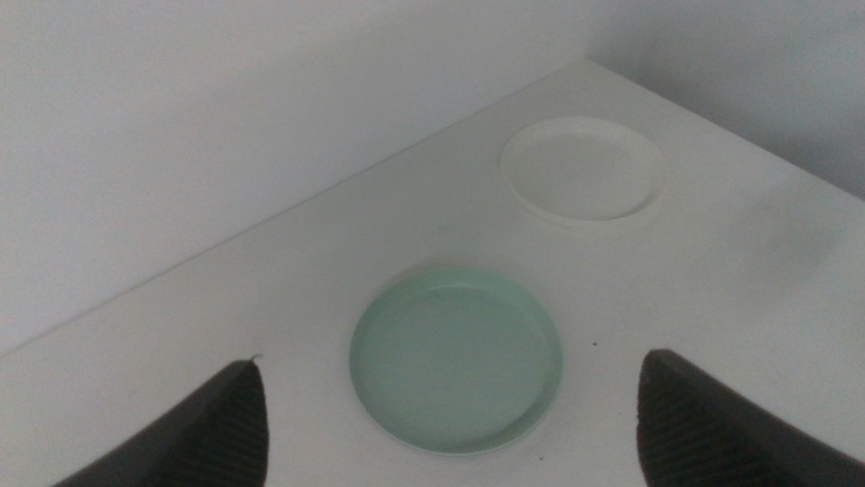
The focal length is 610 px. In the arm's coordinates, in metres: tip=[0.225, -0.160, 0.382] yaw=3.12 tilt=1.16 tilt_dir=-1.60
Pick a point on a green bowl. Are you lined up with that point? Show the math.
Green bowl: pixel (457, 355)
Where the gripper would land if it went straight down: below the image
Gap right in the image ≈ 0.012 m
Gap up in the image ≈ 0.254 m
Image right, in the arm's axes = (cos(yaw), sin(yaw)) = (cos(3.12), sin(3.12)) = (-1.000, 0.022)
Image up, in the arm's axes = (-sin(yaw), cos(yaw)) = (-0.022, -1.000)
Move = gap right × image right + gap up × image up = 0.012 × (-1.000, 0.022) + 0.254 × (-0.022, -1.000) = (-0.018, -0.254) m
Goal = tip + move = (0.225, -0.160) + (-0.018, -0.254) = (0.207, -0.414) m
Length of the move = √((-0.018)² + (-0.254)²) = 0.255 m
Lined up (within 0.02 m)? 0.255 ≥ 0.02, so no
